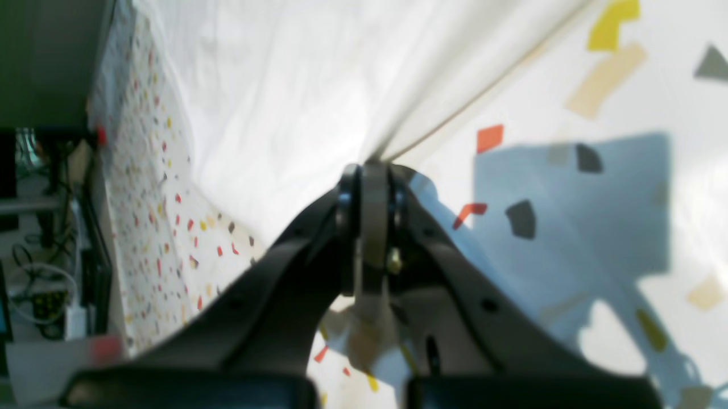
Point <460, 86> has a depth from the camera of 10 centimetres.
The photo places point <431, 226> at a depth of 9 centimetres.
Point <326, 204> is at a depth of 10 centimetres.
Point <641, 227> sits 7 centimetres from the camera.
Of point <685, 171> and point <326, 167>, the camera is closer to point <685, 171>.
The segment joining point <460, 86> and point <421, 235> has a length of 5 centimetres.
